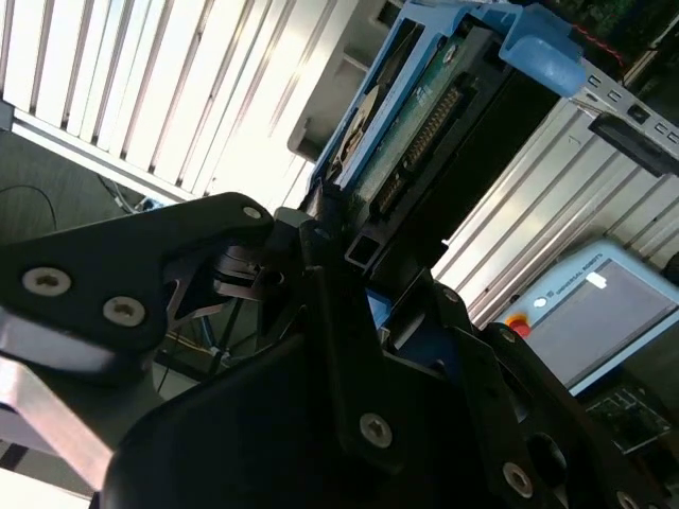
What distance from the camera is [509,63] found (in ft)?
0.312

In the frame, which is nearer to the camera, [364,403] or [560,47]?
[364,403]

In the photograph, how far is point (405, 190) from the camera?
116 millimetres

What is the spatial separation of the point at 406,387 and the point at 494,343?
4.4 centimetres

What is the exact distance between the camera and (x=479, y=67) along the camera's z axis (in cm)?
10.1

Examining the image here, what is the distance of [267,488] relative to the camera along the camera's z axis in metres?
0.057

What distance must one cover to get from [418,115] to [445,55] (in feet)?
0.066

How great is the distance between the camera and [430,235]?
122mm

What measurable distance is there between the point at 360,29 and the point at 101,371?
48.9 cm

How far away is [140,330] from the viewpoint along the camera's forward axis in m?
0.066

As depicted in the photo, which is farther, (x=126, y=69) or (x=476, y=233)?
(x=476, y=233)

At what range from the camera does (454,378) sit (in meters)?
0.091

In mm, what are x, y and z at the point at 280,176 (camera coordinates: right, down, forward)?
(-77, -103, 572)

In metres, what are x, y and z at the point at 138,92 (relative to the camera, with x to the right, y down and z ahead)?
(-0.249, -0.200, 0.522)

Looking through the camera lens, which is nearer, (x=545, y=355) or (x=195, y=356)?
(x=545, y=355)

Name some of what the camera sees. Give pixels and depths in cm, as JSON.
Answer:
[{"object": "teach pendant", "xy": [594, 308], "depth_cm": 61.7}, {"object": "disk", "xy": [413, 117], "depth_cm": 12.3}]

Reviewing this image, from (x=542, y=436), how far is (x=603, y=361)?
704 millimetres

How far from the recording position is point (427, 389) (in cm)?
8.8
